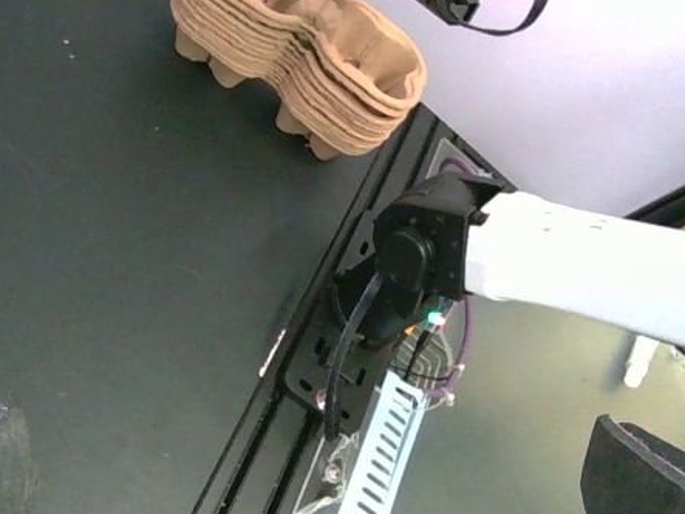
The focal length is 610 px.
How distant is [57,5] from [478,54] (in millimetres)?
419

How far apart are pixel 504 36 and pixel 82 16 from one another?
412 millimetres

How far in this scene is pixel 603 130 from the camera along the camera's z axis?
674 millimetres

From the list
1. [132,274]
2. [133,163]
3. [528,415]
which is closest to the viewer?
[132,274]

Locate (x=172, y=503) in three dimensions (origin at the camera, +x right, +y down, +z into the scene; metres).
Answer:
(-0.099, 0.144, 0.350)

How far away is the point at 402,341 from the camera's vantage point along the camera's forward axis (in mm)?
504

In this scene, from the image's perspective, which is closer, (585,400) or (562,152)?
(585,400)

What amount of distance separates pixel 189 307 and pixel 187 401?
0.07 metres

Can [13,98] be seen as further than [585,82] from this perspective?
No

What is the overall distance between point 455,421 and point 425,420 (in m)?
0.03

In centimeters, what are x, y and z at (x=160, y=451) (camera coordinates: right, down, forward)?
(-11.0, 11.6, 35.9)

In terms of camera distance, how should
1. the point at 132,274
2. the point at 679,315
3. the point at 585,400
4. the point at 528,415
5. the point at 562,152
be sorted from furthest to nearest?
1. the point at 562,152
2. the point at 585,400
3. the point at 528,415
4. the point at 132,274
5. the point at 679,315

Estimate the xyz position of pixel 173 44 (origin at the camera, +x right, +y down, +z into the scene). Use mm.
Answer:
(-147, -186, 516)

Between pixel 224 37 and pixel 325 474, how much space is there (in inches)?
13.07

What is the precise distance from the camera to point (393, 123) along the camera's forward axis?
0.50 meters

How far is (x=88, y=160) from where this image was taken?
41.7cm

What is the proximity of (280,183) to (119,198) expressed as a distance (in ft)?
0.48

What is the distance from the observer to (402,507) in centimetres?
44.5

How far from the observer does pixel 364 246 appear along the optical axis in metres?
0.53

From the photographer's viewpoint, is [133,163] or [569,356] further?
[569,356]

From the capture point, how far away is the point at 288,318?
460 mm

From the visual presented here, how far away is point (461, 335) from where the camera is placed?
56.5 centimetres

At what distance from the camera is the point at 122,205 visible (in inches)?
16.43
